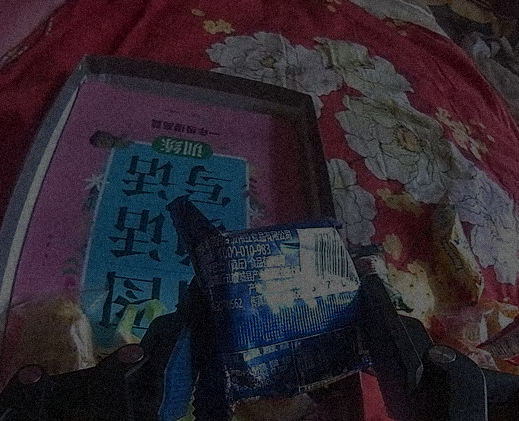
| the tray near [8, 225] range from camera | 19.1 cm |
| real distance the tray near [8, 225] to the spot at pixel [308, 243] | 19.6 cm |
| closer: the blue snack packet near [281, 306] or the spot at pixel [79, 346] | The blue snack packet near [281, 306] |
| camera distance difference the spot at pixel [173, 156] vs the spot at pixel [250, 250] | 18.7 cm |
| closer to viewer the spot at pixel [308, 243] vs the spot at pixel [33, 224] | The spot at pixel [308, 243] |
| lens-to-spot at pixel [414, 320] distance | 9.2 cm |
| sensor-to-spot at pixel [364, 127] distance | 37.4 cm |
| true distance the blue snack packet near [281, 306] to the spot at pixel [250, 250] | 1.8 cm |
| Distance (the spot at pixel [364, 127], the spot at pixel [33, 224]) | 33.2 cm |
